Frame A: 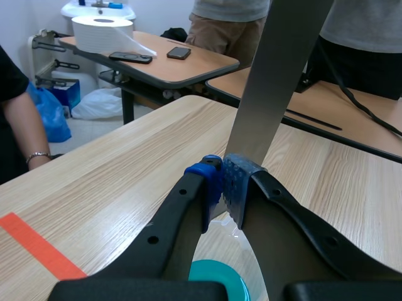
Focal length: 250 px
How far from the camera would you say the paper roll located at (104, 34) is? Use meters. 0.920 m
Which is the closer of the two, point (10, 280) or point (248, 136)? Point (248, 136)
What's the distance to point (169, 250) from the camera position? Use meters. 0.064 m
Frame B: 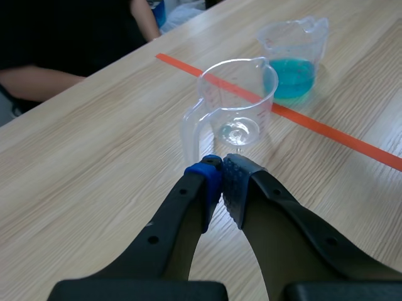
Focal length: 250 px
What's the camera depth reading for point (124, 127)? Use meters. 0.392 m
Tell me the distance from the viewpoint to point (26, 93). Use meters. 0.575 m
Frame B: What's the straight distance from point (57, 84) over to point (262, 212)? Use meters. 0.647 m
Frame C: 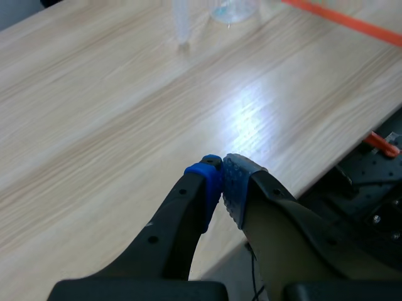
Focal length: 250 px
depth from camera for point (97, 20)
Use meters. 0.429 m
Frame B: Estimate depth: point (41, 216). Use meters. 0.307 m
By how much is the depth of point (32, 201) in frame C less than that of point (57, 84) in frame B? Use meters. 0.332 m
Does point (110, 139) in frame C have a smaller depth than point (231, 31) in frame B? Yep
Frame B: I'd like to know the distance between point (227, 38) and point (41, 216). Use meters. 0.472 m
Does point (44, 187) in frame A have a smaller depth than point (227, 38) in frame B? Yep
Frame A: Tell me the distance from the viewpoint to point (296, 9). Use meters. 0.115 m
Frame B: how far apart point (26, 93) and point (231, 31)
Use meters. 0.496 m
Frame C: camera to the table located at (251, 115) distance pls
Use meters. 0.256 m
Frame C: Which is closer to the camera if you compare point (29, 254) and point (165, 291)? Point (165, 291)
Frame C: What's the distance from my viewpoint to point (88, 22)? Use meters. 0.433 m
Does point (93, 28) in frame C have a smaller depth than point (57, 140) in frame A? Yep
